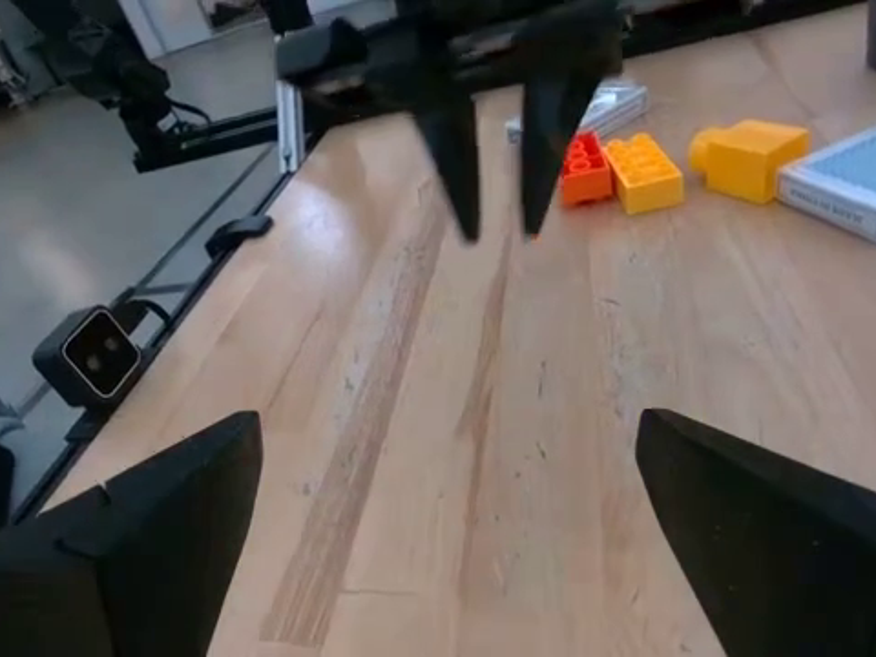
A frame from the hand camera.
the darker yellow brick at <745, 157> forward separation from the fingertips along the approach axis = 23.9 centimetres
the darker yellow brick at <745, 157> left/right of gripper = Right
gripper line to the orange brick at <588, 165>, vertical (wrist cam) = Up: 2.4 centimetres
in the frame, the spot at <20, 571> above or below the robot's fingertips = Below
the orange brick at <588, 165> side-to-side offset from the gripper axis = Right: 11.2 centimetres
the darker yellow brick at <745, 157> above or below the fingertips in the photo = Above
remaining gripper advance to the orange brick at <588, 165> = 28.9 centimetres
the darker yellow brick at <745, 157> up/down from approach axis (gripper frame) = Up: 3.2 centimetres
